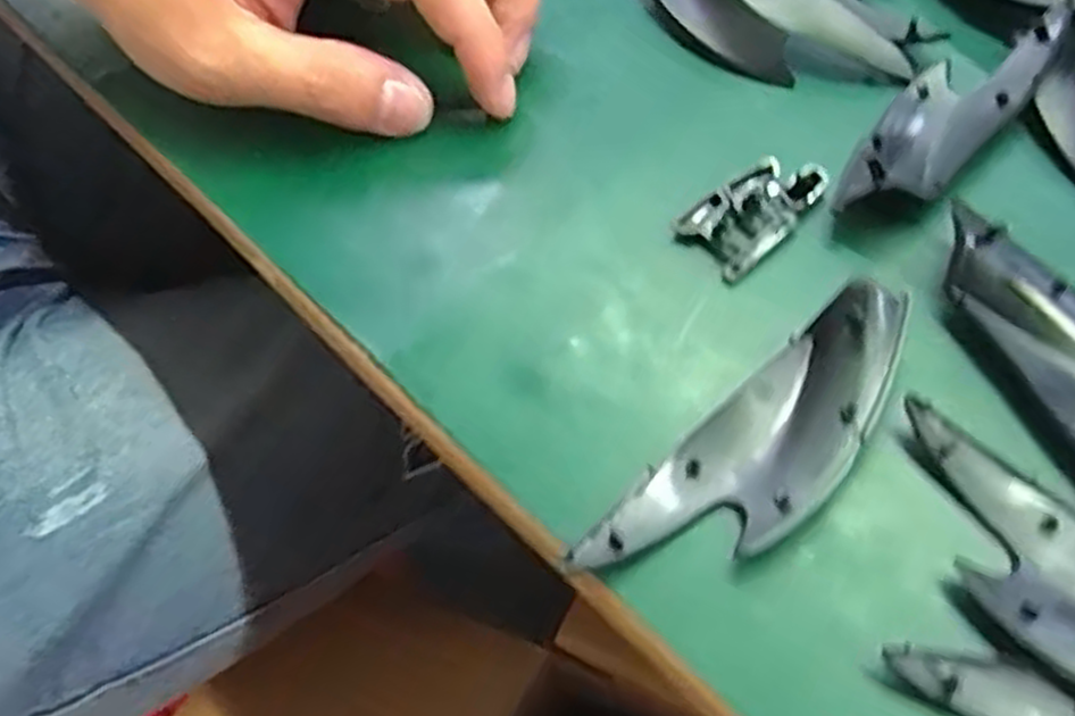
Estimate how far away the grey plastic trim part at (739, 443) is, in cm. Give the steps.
Edges: (584, 571), (885, 286)
True size ~ 9.8 cm
Size in pixels = sqrt((885 - 584)**2 + (571 - 286)**2) = 415 px
Focal length ~ 860 px
Distance from the camera = focal length * true size / size in pixels = 860 * 9.8 / 415 = 20.3 cm
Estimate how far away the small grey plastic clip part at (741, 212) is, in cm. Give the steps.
Edges: (714, 258), (820, 165)
True size ~ 4.1 cm
Size in pixels = sqrt((820 - 714)**2 + (258 - 165)**2) = 141 px
Distance from the camera = focal length * true size / size in pixels = 860 * 4.1 / 141 = 25.0 cm
